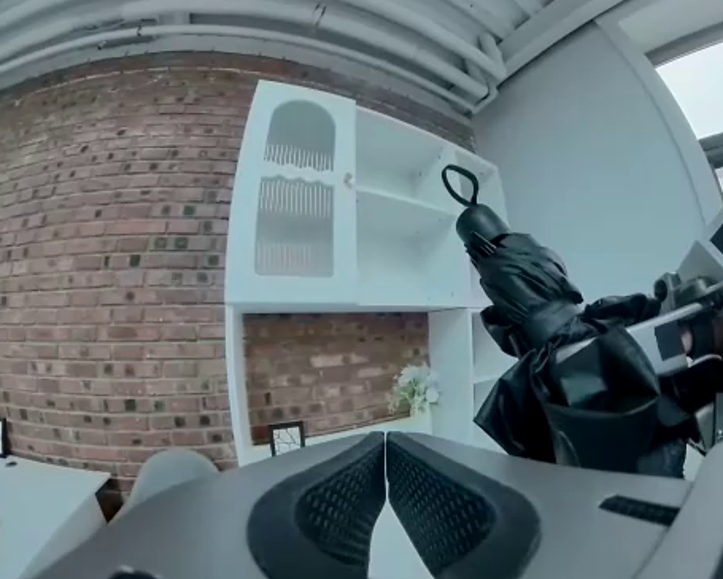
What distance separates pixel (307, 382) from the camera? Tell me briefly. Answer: I'd estimate 797 millimeters.
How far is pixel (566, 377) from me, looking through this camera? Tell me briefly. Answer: Close to 95 millimeters.
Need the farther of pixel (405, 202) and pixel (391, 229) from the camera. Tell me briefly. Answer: It would be pixel (391, 229).
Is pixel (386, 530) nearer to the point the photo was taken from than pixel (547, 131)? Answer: Yes
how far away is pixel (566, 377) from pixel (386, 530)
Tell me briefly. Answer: Around 527 millimeters, point to point.
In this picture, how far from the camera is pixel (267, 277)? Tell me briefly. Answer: Close to 505 millimeters.
